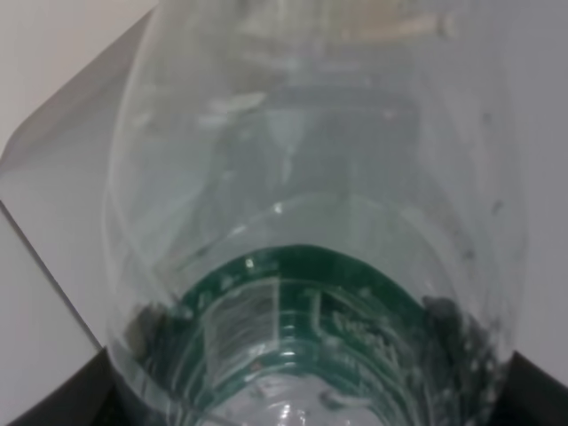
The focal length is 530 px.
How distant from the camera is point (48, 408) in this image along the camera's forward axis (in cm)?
7.8

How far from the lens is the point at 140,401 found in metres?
0.091

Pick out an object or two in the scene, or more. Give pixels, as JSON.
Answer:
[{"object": "bottle", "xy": [311, 231]}]

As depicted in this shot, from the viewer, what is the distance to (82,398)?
81mm

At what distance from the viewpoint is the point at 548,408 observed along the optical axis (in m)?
0.075

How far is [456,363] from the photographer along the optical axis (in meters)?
0.097
